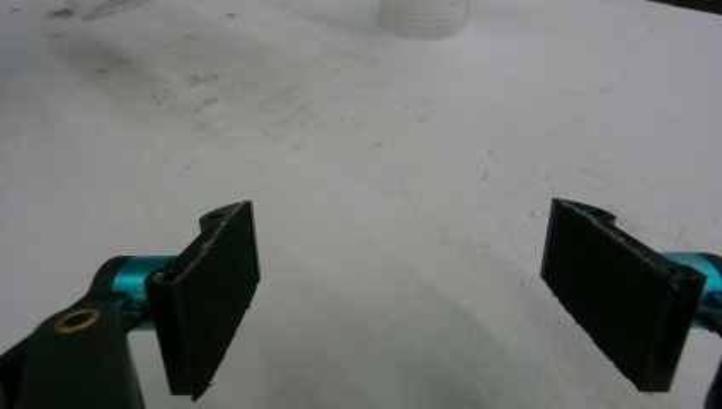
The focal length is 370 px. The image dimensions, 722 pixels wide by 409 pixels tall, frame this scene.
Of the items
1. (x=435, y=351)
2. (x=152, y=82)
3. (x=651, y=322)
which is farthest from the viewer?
(x=152, y=82)

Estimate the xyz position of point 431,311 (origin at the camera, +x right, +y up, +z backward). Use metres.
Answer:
(0.024, -0.036, -0.124)

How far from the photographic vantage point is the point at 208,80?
24.1cm

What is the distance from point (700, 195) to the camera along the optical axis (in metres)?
0.16

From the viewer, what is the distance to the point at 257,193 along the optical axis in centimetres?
16.7

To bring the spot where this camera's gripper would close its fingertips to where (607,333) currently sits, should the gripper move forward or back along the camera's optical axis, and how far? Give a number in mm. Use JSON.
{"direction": "back", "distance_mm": 36}

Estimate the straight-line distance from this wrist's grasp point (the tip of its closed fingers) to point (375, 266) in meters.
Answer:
0.03

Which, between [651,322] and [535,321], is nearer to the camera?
[651,322]

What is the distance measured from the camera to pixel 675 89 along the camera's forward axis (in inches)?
8.59

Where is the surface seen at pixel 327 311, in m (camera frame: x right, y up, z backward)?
(-0.011, -0.036, -0.125)

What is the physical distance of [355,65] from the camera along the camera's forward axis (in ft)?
0.82

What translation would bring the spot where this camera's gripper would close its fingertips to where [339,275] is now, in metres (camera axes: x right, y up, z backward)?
(-0.016, -0.019, -0.023)

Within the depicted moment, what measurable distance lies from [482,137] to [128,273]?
16.8cm

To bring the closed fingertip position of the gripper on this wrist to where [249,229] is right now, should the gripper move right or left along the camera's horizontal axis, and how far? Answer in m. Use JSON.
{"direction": "left", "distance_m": 0.037}

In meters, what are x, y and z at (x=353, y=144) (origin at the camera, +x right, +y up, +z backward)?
(-0.004, 0.031, -0.190)

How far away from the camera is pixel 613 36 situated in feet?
0.89

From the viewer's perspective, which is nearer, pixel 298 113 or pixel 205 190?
pixel 205 190

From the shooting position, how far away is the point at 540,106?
20.9 cm

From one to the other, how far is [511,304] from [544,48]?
213 mm

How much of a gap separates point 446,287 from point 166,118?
0.18m

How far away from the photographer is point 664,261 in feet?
0.22

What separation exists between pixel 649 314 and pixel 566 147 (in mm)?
136

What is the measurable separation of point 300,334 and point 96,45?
0.986 ft

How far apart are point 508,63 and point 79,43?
325 millimetres

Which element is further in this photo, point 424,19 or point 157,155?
point 424,19

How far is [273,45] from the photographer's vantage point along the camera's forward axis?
276 millimetres

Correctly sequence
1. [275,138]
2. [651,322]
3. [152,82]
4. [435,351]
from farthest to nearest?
[152,82]
[275,138]
[435,351]
[651,322]
